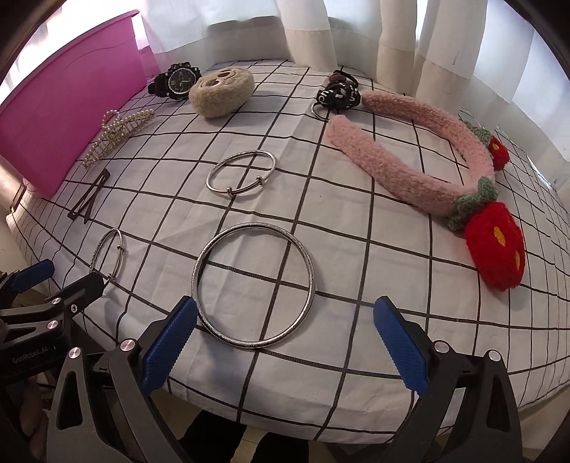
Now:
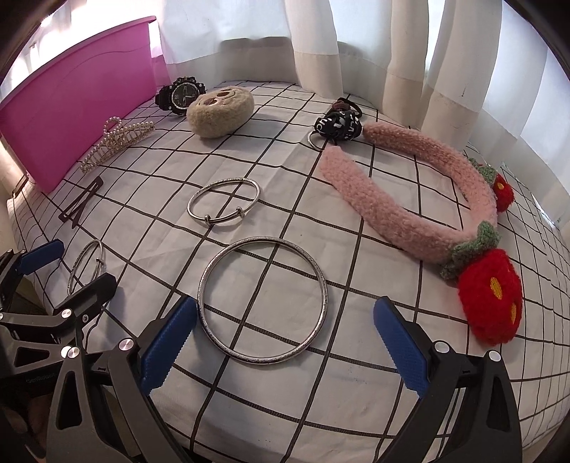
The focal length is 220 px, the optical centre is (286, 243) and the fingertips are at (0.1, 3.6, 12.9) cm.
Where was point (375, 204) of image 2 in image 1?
[385, 164]
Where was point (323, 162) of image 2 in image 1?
[330, 130]
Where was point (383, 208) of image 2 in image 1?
[392, 167]
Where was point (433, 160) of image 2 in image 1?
[430, 124]
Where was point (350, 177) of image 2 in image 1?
[358, 141]
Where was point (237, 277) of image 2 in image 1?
[267, 241]
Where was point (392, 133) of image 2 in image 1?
[390, 101]
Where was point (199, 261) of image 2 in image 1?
[227, 231]
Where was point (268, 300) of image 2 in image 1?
[300, 257]
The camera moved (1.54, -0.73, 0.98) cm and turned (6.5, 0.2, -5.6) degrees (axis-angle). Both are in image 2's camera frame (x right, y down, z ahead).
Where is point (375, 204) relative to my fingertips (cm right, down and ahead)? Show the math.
In image 1: (385, 164)
Lens distortion: too large to triangulate
Depth by eye ≈ 12.6 cm
Right of the camera ≈ 5.5 cm
Down from the camera ≈ -2.4 cm
Offset = (right, down, depth) - fingertips = (5.5, -2.4, 12.6) - (0.1, 3.6, 12.9) = (5.4, -6.0, -0.3) cm
Between the fingers? no
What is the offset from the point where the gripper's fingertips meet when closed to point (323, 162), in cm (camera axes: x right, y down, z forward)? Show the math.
In image 1: (330, 130)
Lens distortion: too large to triangulate
Depth by eye ≈ 16.6 cm
Right of the camera ≈ 3.0 cm
Down from the camera ≈ -6.4 cm
Offset = (right, down, depth) - fingertips = (3.0, -6.4, 16.6) - (0.1, 3.6, 12.9) = (2.9, -10.0, 3.7) cm
Between the fingers? no
